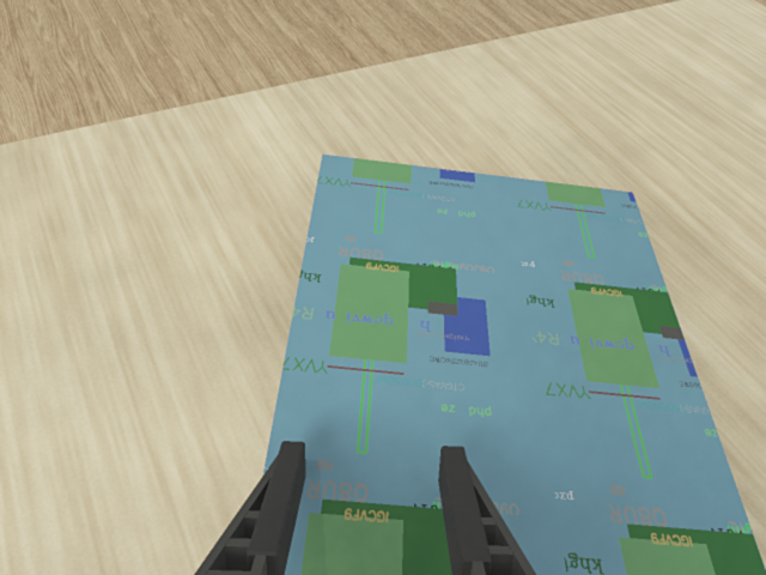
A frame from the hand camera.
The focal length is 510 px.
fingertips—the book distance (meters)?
~0.055 m
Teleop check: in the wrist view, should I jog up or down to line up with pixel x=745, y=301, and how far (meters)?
up 0.016 m
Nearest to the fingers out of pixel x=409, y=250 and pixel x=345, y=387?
pixel x=345, y=387
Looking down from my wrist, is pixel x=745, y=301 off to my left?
no
